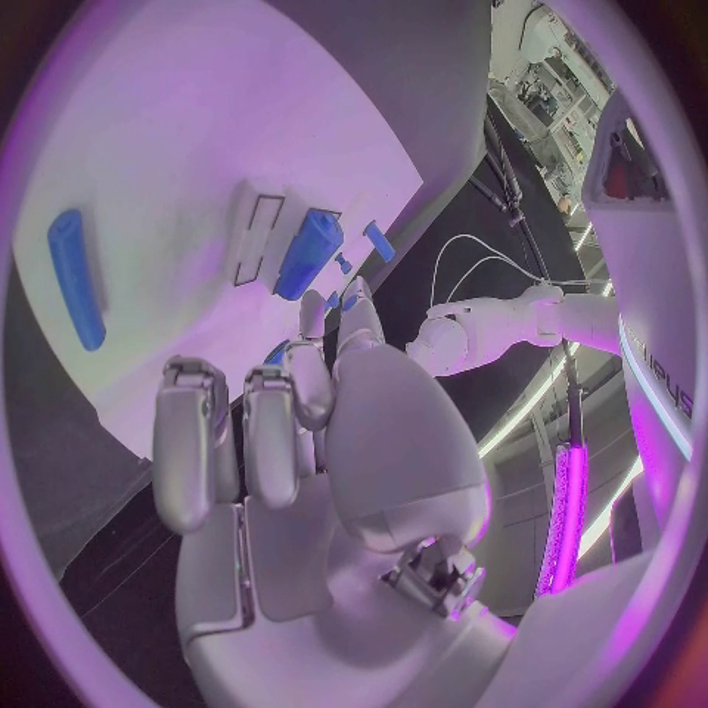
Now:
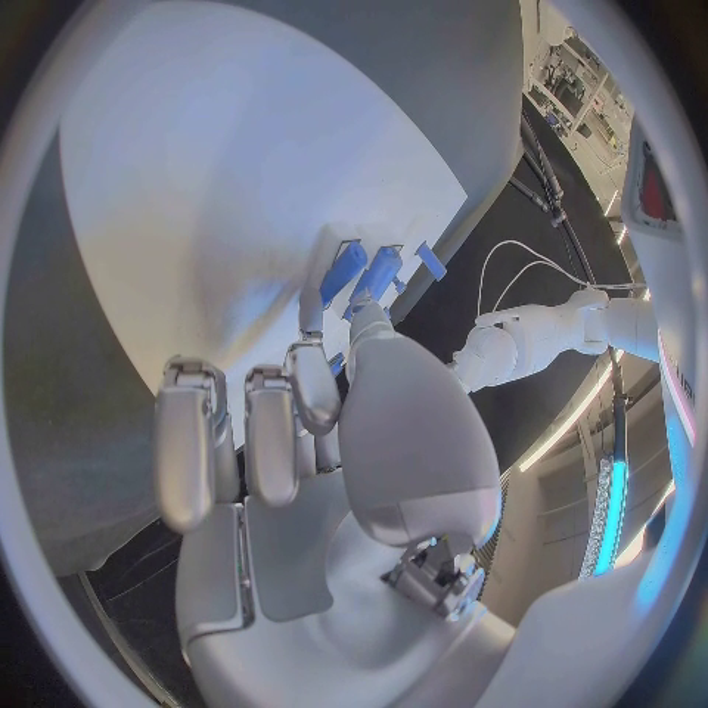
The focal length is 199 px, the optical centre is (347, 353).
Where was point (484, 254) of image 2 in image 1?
[439, 246]
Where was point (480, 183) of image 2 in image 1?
[438, 173]
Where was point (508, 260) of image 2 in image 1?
[463, 253]
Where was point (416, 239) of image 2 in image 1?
[364, 217]
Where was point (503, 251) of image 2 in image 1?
[458, 244]
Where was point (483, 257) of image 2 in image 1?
[437, 249]
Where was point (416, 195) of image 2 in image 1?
[363, 164]
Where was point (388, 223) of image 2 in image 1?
[329, 191]
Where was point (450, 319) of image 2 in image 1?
[403, 309]
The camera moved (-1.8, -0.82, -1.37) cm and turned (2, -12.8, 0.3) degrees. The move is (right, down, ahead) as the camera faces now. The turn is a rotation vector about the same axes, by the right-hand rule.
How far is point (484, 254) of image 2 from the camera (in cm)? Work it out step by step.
In image 1: (439, 246)
Lens distortion: too large to triangulate
Depth ≈ 57.3 cm
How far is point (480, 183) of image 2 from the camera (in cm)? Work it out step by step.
In image 1: (438, 173)
Lens distortion: too large to triangulate
Depth ≈ 24.3 cm
